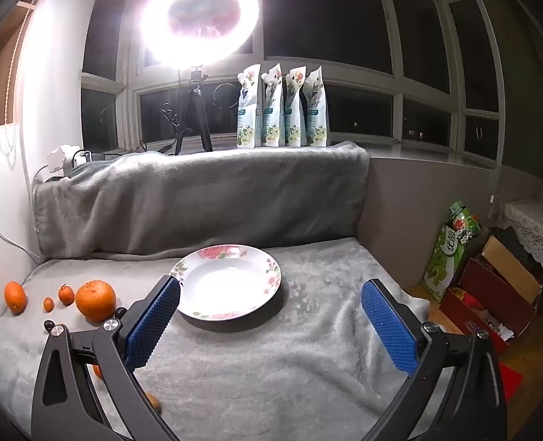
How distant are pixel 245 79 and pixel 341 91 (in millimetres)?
832

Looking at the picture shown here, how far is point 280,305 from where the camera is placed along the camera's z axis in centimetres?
30.3

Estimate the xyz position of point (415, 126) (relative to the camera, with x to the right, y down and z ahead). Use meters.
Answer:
(1.002, -0.644, 1.183)

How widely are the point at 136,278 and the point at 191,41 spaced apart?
50.6cm

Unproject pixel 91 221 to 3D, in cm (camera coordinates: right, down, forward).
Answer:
(-38.1, 0.5, 34.9)

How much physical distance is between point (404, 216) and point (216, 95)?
1.04 meters

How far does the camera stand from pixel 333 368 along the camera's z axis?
0.19 m

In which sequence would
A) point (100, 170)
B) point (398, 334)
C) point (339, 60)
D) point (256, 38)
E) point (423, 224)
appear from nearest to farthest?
1. point (398, 334)
2. point (100, 170)
3. point (423, 224)
4. point (256, 38)
5. point (339, 60)

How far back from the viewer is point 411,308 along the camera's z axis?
0.25 meters

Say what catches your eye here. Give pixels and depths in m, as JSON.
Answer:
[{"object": "white floral plate", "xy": [229, 281], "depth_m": 0.346}]

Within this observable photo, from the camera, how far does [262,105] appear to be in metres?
0.52

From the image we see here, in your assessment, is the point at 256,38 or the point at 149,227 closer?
the point at 149,227

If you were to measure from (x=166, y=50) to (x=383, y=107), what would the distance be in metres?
1.28

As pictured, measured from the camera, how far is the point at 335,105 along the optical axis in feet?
3.60

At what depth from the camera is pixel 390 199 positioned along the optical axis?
0.47 m

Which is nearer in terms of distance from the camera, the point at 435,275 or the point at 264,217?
the point at 264,217

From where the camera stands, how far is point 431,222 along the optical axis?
52.8 centimetres

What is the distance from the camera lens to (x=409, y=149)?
1235mm
